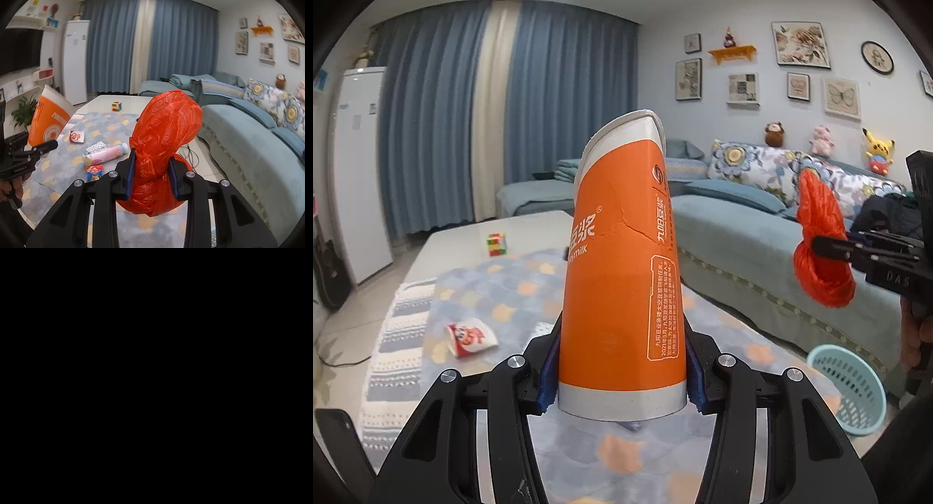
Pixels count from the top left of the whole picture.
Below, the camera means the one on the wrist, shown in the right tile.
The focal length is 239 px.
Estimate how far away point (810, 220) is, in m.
0.162
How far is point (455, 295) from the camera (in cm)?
44.0
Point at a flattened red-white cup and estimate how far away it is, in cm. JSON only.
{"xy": [472, 335], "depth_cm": 30.2}
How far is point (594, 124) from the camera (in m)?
2.278
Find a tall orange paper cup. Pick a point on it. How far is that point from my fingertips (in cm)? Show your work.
Where the fingertips would meet: at (623, 318), depth ~ 13.1 cm
Tall orange paper cup: at (621, 271), depth ~ 8.7 cm
Forward = object depth - fingertip depth = 8.7 - 13.1 = -4.4 cm
Right of the fingertips ~ 0.0 cm
Down from the fingertips ~ -2.9 cm
Straight-line distance = sqrt(forward**2 + right**2 + down**2) = sqrt((-4.4)**2 + 0.0**2 + (-2.9)**2) = 5.3 cm
